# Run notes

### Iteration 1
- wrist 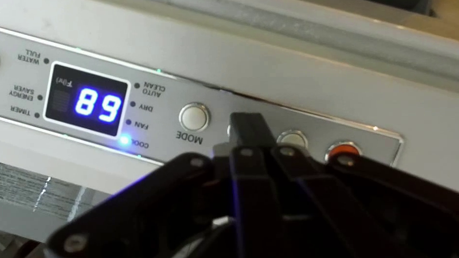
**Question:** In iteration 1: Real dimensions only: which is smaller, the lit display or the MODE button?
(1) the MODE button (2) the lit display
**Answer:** (1) the MODE button


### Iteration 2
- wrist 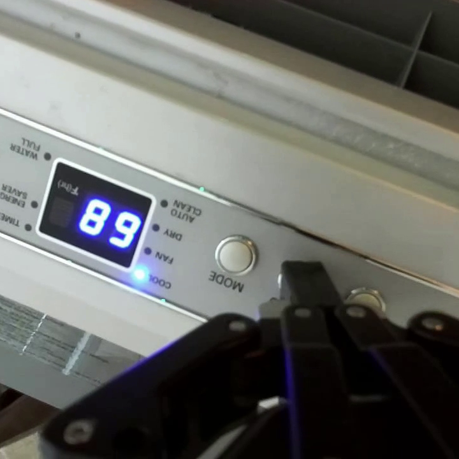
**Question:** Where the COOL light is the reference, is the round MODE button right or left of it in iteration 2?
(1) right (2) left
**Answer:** (1) right

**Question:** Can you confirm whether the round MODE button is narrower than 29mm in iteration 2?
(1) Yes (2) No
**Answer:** (1) Yes

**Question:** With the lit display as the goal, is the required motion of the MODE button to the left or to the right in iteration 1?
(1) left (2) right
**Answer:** (1) left

